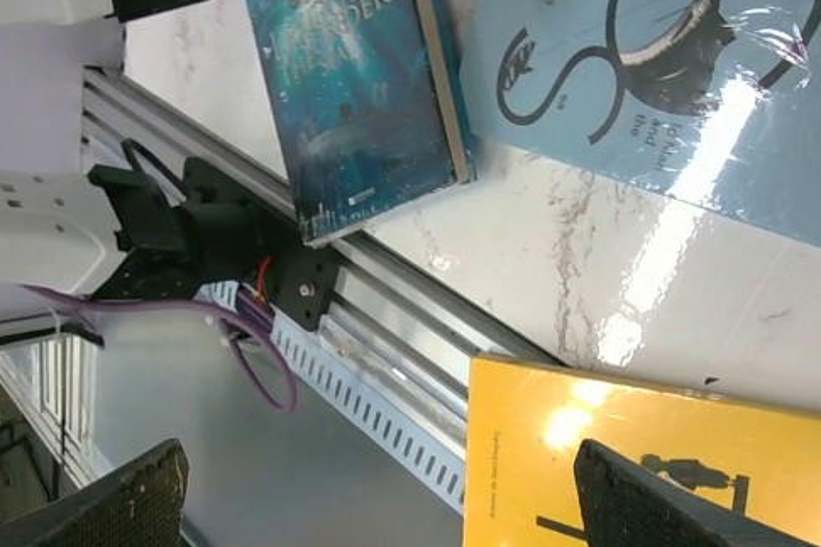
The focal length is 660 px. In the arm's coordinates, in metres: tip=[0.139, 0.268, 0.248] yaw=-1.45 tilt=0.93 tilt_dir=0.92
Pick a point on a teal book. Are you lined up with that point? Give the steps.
Teal book: at (349, 24)
Spot straight below the gripper: (725, 305)
Offset right in the picture ≈ -0.215 m
Offset up in the picture ≈ 0.146 m
Picture right, in the arm's axes = (cos(yaw), sin(yaw)) = (cos(-1.45), sin(-1.45)) = (0.121, -0.993)
Picture up, in the arm's axes = (-sin(yaw), cos(yaw)) = (0.993, 0.121)
Move = offset right · picture right + offset up · picture up = -0.215 · (0.121, -0.993) + 0.146 · (0.993, 0.121) = (0.119, 0.231) m
Target = tip + move = (0.139, 0.268) + (0.119, 0.231) = (0.258, 0.499) m
Length of the move = √(0.119² + 0.231²) = 0.260 m
Lined up (within 0.02 m)? 0.260 ≥ 0.02, so no
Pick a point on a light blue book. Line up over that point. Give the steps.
Light blue book: at (752, 87)
Spot straight below the gripper: (725, 305)
Offset right in the picture ≈ 0.004 m
Offset up in the picture ≈ 0.095 m
Picture right, in the arm's axes = (cos(yaw), sin(yaw)) = (cos(-1.45), sin(-1.45)) = (0.121, -0.993)
Picture up, in the arm's axes = (-sin(yaw), cos(yaw)) = (0.993, 0.121)
Move = offset right · picture right + offset up · picture up = 0.004 · (0.121, -0.993) + 0.095 · (0.993, 0.121) = (0.095, 0.008) m
Target = tip + move = (0.139, 0.268) + (0.095, 0.008) = (0.234, 0.276) m
Length of the move = √(0.095² + 0.008²) = 0.095 m
Lined up before the move (within 0.02 m)? 0.095 ≥ 0.02, so no
